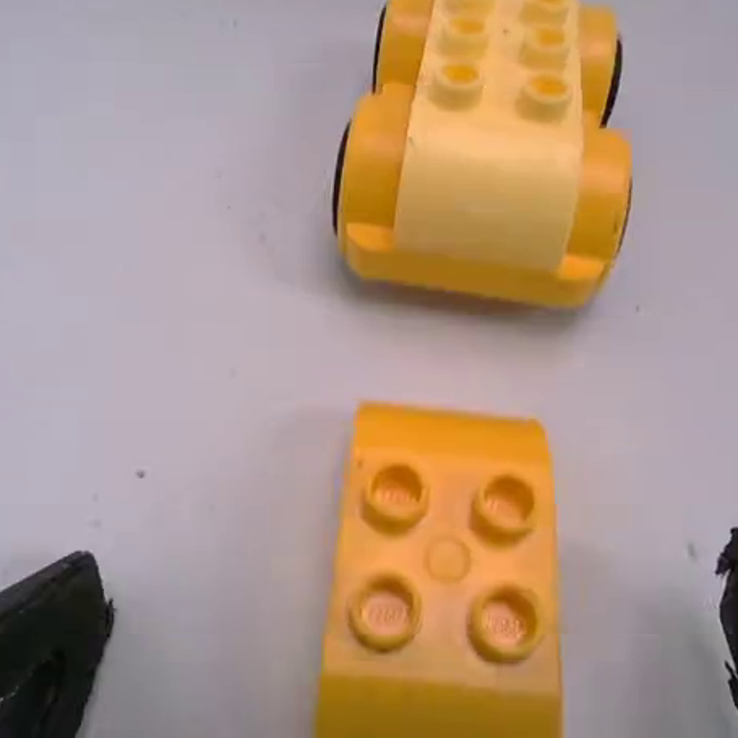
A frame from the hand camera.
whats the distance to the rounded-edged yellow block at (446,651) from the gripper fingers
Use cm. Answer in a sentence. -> Measured at the fingertips, my distance to the rounded-edged yellow block at (446,651) is 1.5 centimetres.
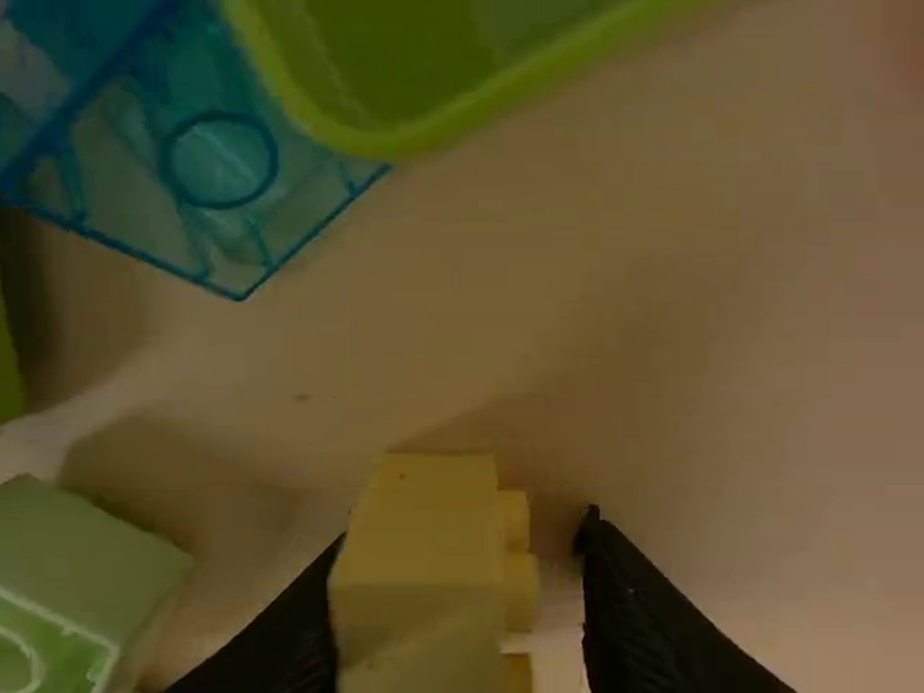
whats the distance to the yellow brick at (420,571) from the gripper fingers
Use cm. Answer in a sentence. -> Measured at the fingertips, my distance to the yellow brick at (420,571) is 3.3 centimetres.
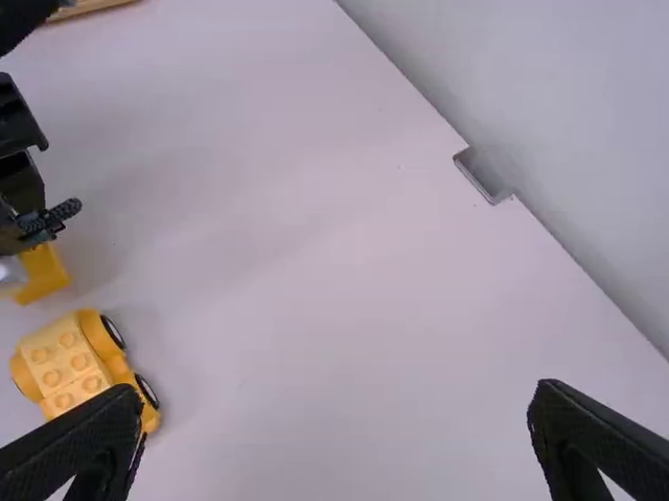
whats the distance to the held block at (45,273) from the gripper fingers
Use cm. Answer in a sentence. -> Measured at the fingertips, my distance to the held block at (45,273) is 27.1 centimetres.
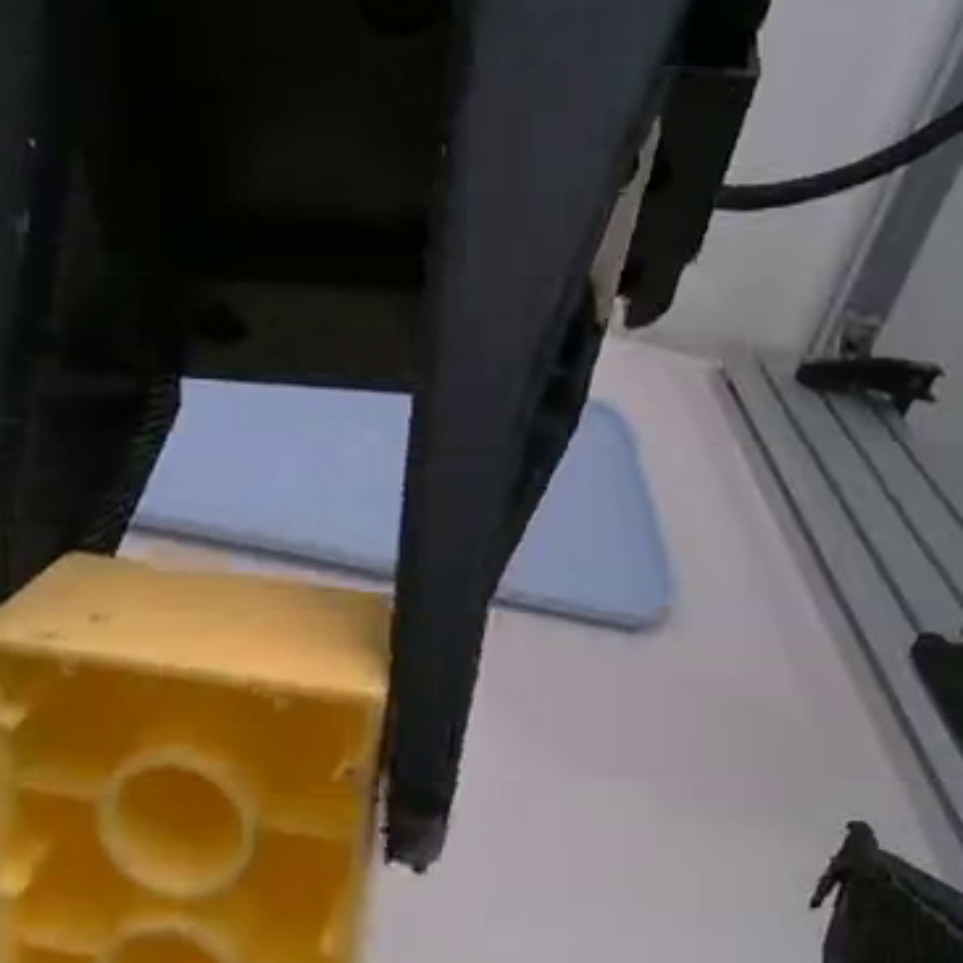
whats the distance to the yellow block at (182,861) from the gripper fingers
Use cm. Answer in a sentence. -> Measured at the fingertips, my distance to the yellow block at (182,861) is 1.7 centimetres.
